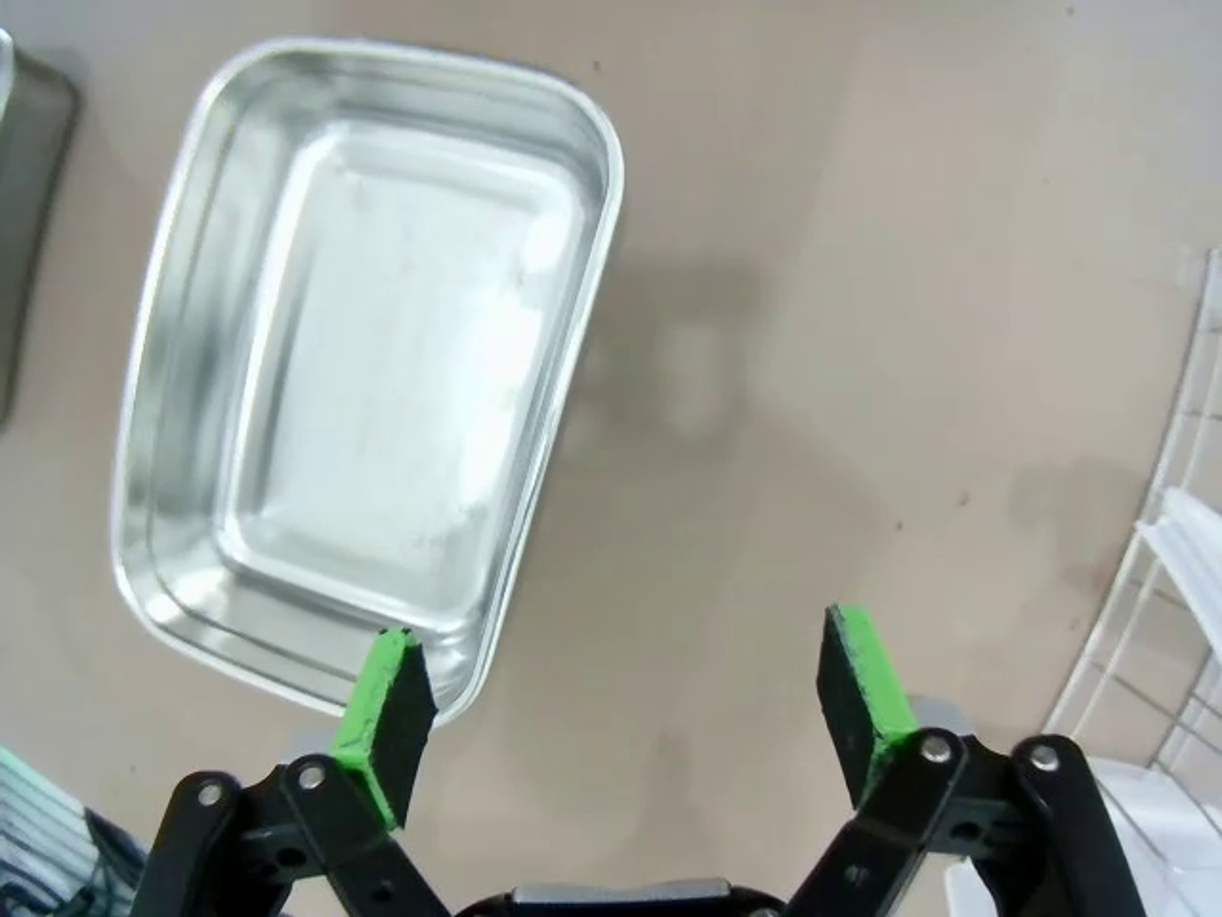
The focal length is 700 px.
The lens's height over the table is 0.223 m.
